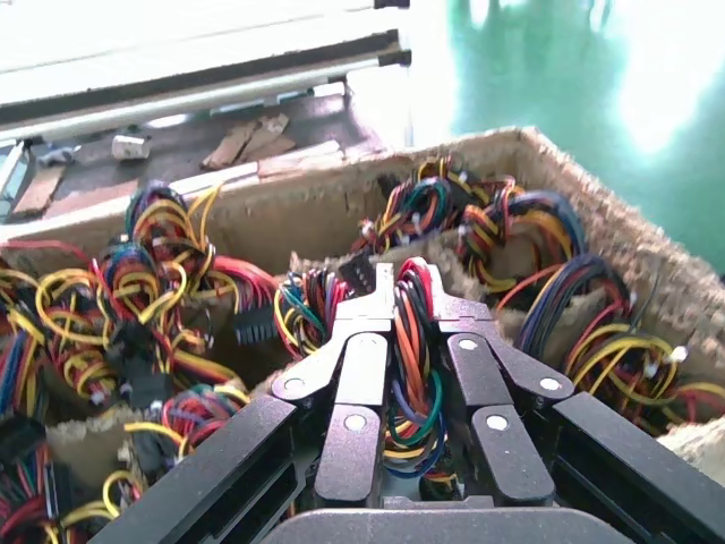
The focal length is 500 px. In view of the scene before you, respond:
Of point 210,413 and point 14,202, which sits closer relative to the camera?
point 210,413

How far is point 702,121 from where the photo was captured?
2101 mm

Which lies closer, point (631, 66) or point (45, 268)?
point (45, 268)

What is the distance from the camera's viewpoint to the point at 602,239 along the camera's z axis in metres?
0.29

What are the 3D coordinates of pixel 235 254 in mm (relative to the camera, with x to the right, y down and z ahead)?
(-92, -13, 360)

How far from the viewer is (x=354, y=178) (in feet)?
1.17

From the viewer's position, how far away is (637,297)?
270 mm

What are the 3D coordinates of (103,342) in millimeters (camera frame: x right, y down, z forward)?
(-120, 33, 230)

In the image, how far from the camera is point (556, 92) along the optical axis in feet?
7.88

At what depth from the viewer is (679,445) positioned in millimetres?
182

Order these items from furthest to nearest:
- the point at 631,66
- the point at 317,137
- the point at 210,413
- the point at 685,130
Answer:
the point at 631,66
the point at 685,130
the point at 317,137
the point at 210,413

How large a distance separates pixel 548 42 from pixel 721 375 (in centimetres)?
311.4

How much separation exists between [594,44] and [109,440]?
10.586ft

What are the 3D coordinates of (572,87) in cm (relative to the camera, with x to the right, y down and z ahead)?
(104.2, -91.3, 242.6)

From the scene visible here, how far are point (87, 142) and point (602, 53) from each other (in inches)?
101.59

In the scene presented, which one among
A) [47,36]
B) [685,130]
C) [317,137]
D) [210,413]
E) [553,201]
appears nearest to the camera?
[210,413]

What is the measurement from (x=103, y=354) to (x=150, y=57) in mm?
887

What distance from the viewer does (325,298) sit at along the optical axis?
0.21 metres

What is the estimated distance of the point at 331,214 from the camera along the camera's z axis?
1.200ft

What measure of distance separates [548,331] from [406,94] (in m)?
0.90

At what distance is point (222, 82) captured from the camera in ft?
3.06

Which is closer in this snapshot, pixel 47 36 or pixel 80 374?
pixel 80 374

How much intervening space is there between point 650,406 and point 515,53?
295.0 cm
